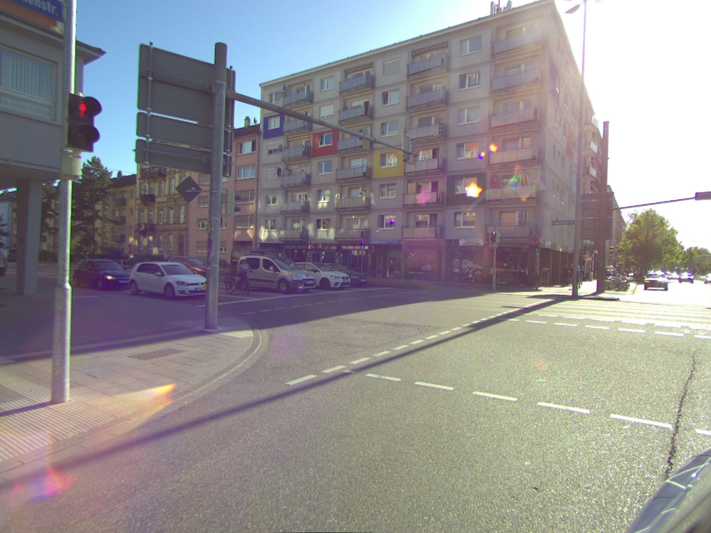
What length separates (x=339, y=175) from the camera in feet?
142

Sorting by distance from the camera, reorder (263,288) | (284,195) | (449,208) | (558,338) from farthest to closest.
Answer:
(284,195) > (449,208) > (263,288) > (558,338)

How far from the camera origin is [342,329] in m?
10.0

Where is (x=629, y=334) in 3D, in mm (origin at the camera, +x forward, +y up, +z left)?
(9726, -1375, -5756)

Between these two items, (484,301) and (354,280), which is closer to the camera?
(484,301)

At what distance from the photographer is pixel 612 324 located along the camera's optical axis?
11373 millimetres

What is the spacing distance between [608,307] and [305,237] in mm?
33642

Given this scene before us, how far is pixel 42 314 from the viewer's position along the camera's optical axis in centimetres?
1070

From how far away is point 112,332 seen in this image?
28.2ft

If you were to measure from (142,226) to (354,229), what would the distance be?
3652 cm

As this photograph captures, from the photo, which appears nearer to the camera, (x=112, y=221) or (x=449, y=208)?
(x=449, y=208)

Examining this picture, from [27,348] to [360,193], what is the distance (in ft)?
124

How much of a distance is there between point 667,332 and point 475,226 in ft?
88.7

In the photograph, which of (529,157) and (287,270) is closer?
(287,270)

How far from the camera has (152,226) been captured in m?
61.6

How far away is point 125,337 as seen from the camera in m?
8.22

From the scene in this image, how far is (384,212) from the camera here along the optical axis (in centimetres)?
4146

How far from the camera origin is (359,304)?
50.3ft

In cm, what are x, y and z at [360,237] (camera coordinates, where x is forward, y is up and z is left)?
(4164, 261, -40)

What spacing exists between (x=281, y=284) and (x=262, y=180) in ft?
105

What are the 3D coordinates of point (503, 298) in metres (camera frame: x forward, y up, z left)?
(18.56, -1.26, -6.03)

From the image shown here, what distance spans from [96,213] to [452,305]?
63212 mm

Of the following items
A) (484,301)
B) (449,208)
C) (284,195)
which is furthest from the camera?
(284,195)
